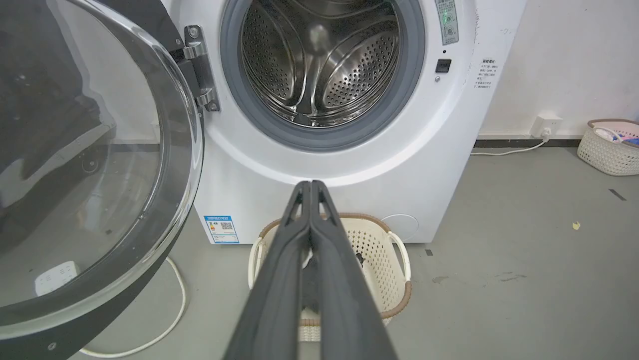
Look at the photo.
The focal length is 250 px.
What's the extra depth of point x=346, y=214 beyond point x=399, y=24? Roughly is fine.
0.21 metres

What's the extra depth of point x=489, y=178 beyond point x=116, y=332? Roughly is fine.
0.40 metres

What's the extra depth of point x=169, y=258 beyond point x=533, y=347? Roughly is fine.
0.20 metres

